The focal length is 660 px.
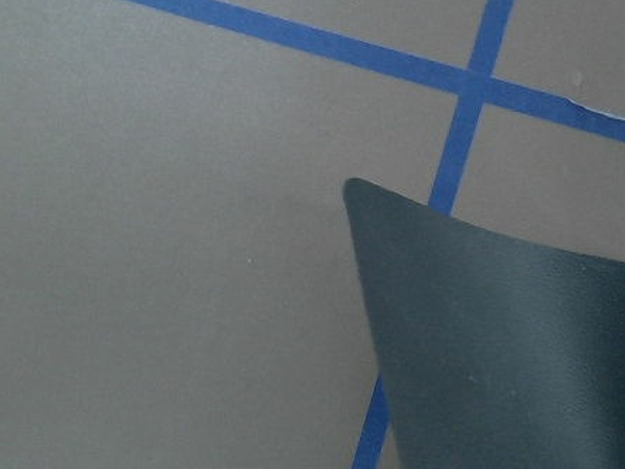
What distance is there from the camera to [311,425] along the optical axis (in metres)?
0.277

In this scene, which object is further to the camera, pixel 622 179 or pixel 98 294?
pixel 98 294

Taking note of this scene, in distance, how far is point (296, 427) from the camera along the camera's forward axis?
0.914 feet

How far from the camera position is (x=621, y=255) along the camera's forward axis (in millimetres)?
247

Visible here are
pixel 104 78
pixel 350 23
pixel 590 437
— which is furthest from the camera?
pixel 104 78

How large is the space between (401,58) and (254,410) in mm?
159

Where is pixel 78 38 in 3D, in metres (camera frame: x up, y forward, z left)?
(0.083, 0.291, 0.099)

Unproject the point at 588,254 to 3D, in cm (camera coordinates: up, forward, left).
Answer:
(-0.8, 25.0, -10.8)

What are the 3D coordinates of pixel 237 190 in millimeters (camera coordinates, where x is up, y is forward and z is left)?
(18, 279, 31)

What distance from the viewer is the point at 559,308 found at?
24.7cm

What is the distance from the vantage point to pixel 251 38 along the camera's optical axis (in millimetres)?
275

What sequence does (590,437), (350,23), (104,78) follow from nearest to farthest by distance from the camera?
(590,437) → (350,23) → (104,78)

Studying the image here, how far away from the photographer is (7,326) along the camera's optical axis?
0.305 m

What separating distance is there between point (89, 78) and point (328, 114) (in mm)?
105

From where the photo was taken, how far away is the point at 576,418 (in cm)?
24.5

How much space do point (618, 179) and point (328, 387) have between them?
0.144 metres

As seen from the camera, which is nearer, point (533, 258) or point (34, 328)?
point (533, 258)

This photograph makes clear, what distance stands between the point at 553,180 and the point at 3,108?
0.236m

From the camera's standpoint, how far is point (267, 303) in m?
0.279

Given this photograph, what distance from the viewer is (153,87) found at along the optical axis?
285 millimetres

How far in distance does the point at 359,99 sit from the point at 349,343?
10.0cm

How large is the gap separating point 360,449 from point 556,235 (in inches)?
4.72
